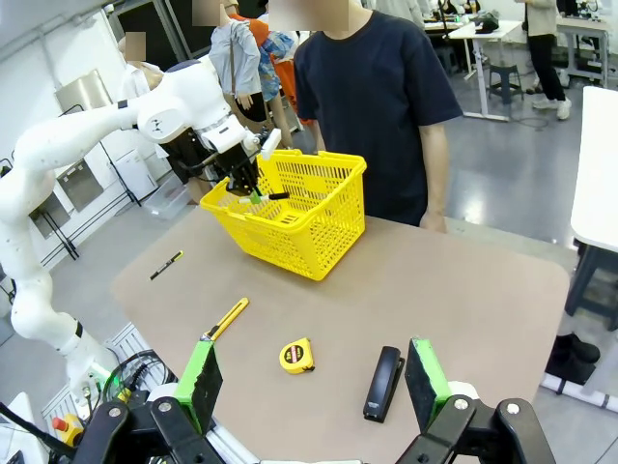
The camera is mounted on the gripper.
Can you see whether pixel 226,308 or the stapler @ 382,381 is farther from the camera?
Pixel 226,308 is the farther one.

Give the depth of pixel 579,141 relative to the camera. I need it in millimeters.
2335 mm from the camera.

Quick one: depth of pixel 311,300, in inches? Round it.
It's roughly 29 in from the lens.

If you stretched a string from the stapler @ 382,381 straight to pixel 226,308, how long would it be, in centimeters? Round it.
Close to 43 cm.

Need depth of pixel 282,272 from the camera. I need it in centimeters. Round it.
Somewhere near 83 cm.

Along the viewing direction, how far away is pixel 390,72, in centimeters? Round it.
Its depth is about 71 cm.

